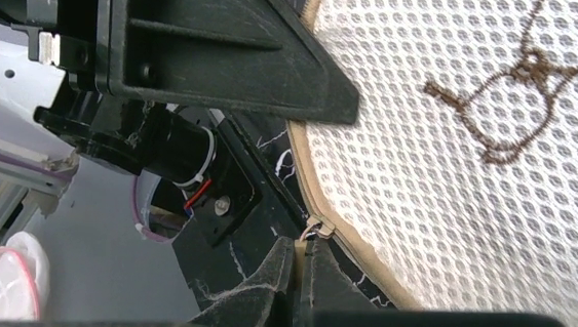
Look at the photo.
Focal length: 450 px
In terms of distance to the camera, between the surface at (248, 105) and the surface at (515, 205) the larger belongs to the surface at (248, 105).
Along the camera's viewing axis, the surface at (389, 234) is 14.2 cm out.
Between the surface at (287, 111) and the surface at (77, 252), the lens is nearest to the surface at (287, 111).
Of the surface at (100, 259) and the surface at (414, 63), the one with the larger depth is the surface at (100, 259).
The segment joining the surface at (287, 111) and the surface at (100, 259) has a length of 47.2 cm.
